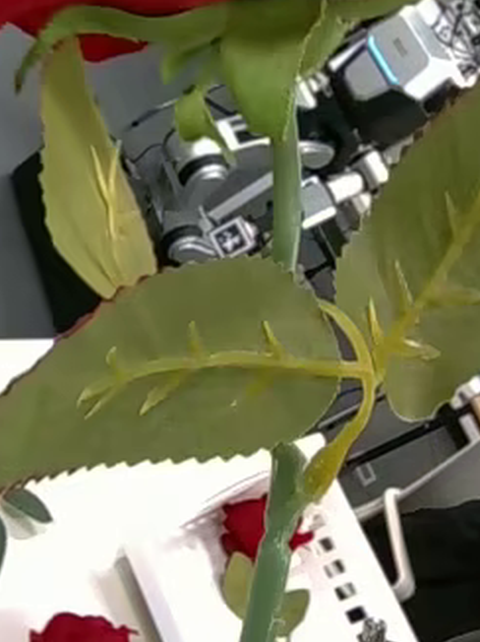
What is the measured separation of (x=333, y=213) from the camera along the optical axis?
2015 mm

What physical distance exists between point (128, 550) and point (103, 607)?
47mm

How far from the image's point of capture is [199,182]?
6.592 ft

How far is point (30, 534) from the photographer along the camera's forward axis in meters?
0.576

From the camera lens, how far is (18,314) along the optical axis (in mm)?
1993

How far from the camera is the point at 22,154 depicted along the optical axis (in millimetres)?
2413

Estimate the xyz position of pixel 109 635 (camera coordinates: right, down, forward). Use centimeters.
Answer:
(-7.9, 18.9, 47.1)

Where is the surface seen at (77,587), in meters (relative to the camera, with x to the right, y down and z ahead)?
(-0.124, 0.203, 0.594)

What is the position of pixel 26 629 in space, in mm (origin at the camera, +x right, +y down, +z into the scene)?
(-146, 210, 533)

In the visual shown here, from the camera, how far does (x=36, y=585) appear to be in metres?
0.560

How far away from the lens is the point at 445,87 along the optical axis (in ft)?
6.396

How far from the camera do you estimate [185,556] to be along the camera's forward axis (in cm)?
72.9

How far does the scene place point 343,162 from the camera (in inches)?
84.77
